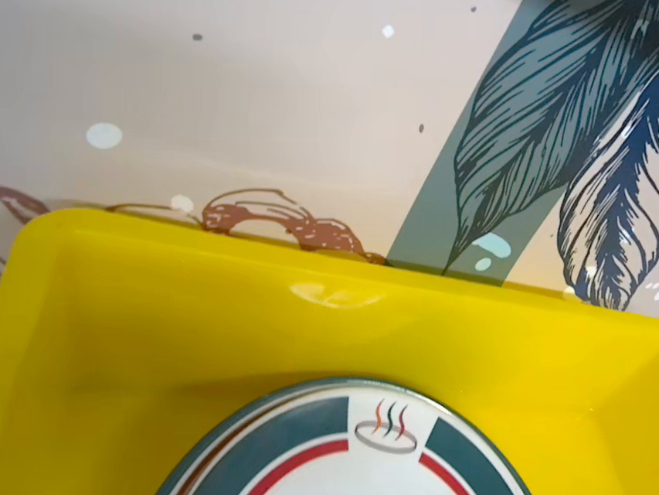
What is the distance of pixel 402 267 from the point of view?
29.0 centimetres

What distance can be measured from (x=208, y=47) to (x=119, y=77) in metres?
0.031

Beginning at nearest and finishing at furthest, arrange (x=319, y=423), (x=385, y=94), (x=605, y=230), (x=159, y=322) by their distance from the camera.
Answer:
(x=385, y=94) → (x=159, y=322) → (x=319, y=423) → (x=605, y=230)

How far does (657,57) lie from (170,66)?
0.205 meters

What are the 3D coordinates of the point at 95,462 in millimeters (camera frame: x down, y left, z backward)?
(87, 96, -256)

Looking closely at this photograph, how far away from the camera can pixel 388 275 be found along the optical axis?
0.250 meters

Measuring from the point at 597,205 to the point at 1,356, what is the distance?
272 mm

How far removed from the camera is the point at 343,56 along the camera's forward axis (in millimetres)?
205

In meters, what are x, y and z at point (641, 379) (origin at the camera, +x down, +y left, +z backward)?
(0.087, -0.219, -0.325)

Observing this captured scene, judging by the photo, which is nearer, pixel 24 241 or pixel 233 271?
pixel 24 241

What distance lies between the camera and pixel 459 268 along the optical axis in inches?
11.80

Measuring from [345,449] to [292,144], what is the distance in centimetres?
14.3

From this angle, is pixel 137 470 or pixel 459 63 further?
pixel 137 470

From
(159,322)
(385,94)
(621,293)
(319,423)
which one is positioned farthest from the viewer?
(621,293)

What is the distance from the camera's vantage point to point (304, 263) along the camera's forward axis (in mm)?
237

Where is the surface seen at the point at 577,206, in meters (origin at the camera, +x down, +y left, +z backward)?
(-0.023, -0.143, -0.279)

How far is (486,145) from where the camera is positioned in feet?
0.790

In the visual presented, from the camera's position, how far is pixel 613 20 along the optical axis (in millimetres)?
202

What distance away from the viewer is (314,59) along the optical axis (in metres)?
0.205

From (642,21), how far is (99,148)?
0.223m

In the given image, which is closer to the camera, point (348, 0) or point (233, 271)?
point (348, 0)

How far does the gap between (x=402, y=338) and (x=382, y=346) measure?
12 millimetres

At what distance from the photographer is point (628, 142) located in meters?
0.251
